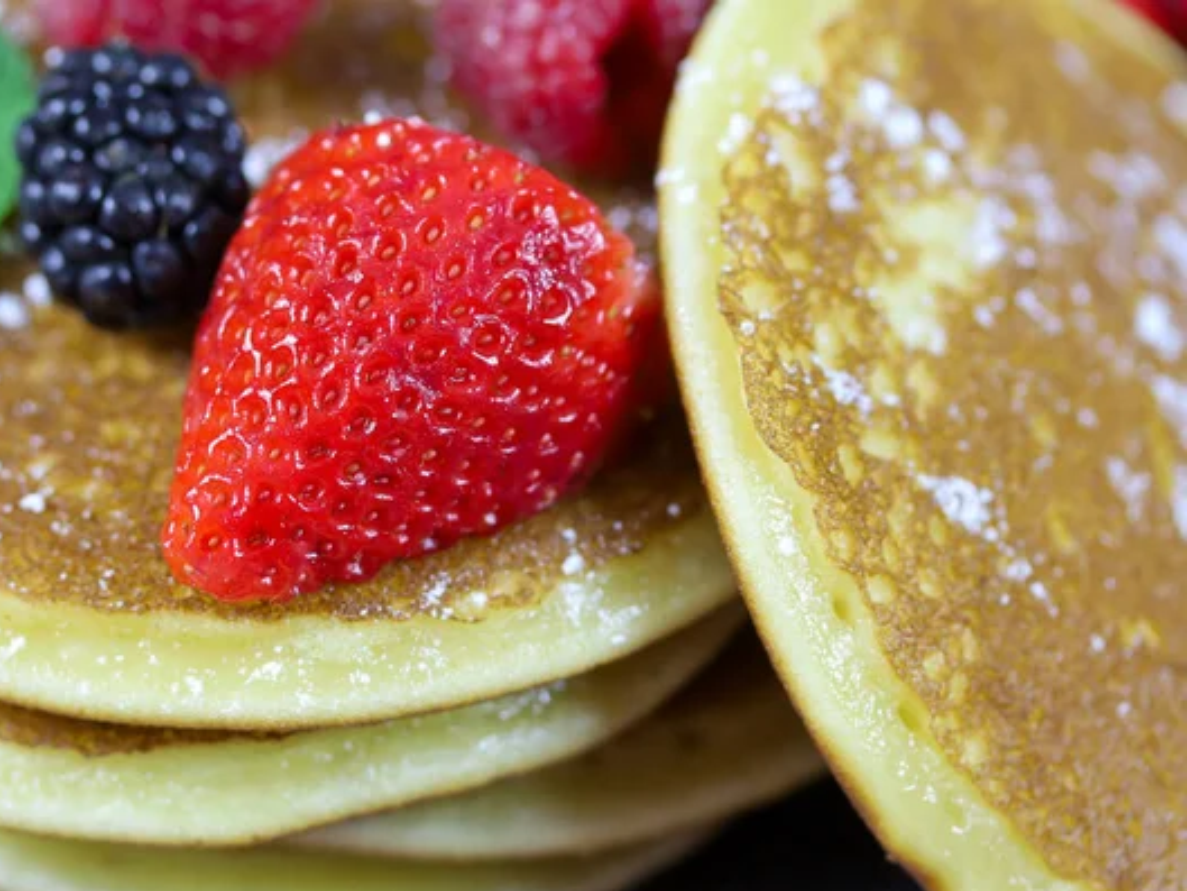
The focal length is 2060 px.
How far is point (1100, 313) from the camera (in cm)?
18.9
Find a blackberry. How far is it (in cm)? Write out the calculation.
Location: (131, 185)
Edges: (122, 46), (137, 326)
Apparent span = sqrt((137 - 122)**2 + (326 - 46)**2) = 280 px
True span ~ 2.3 cm
Depth = focal length * true span / apparent span = 2060 * 2.3 / 280 = 16.9 cm
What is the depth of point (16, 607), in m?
0.159
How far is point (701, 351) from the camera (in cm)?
15.9
